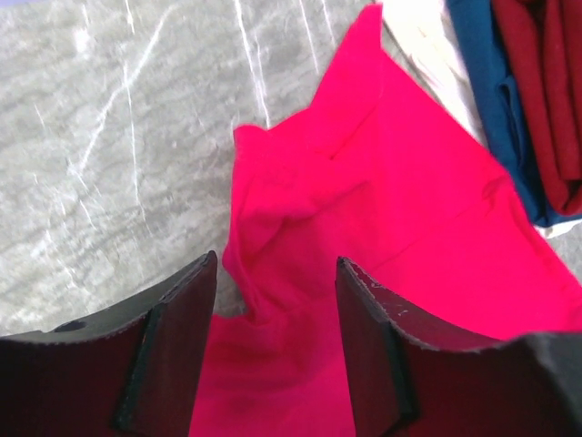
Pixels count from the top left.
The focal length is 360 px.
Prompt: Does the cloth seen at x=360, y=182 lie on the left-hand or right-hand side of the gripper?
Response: right

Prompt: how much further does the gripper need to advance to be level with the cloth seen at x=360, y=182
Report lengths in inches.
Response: approximately 2.6 in

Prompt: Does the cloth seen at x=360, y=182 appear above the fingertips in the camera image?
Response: yes

